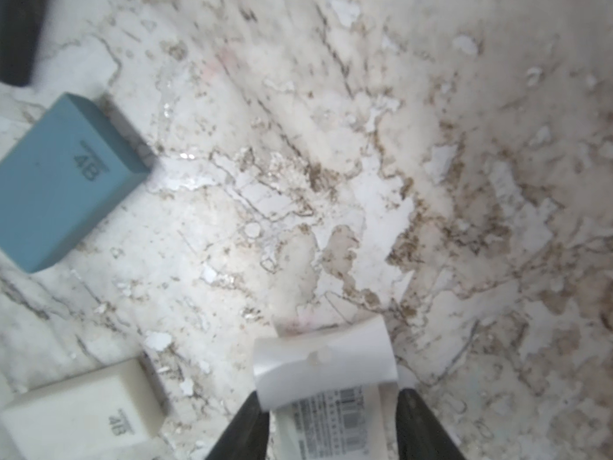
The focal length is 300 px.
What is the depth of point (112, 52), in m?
0.081
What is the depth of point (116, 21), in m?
0.079
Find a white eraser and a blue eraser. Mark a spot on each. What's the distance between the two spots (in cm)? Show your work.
White eraser: at (96, 412), depth ≈ 9.4 cm
Blue eraser: at (73, 168), depth ≈ 7.8 cm
Offset across the image ≈ 6.9 cm
Depth offset = 9.4 − 7.8 = 1.6 cm
Total distance = √(offset across the image² + depth offset²) = √(6.9² + 1.6²) = 7.1 cm
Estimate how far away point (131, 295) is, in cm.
9.6
